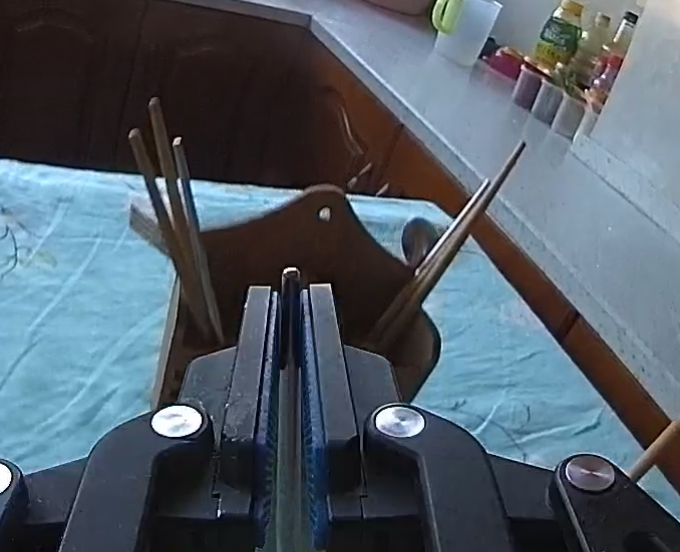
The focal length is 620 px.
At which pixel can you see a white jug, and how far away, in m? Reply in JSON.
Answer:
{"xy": [463, 25], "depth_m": 1.282}

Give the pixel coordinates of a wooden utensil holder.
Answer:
(313, 260)

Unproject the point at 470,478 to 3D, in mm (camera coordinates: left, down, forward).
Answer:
(-16, 25, 73)

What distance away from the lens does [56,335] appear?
16.61 inches

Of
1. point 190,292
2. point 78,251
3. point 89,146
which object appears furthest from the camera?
point 89,146

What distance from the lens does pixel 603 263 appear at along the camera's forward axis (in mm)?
707

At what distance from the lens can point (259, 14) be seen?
1.223 m

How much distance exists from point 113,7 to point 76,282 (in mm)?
866

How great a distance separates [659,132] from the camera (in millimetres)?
888

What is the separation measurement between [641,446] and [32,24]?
1243 millimetres

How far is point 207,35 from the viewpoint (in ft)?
3.981

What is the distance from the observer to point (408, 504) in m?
0.074

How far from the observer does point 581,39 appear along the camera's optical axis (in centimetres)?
122.9

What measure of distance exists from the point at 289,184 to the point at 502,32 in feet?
2.351

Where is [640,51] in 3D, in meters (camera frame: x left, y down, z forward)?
(-0.515, -0.348, 0.905)

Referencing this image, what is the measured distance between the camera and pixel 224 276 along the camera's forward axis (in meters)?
0.344

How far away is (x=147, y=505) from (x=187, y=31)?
4.195ft

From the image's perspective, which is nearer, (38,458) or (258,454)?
(258,454)

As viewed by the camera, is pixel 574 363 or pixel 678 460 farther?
pixel 574 363
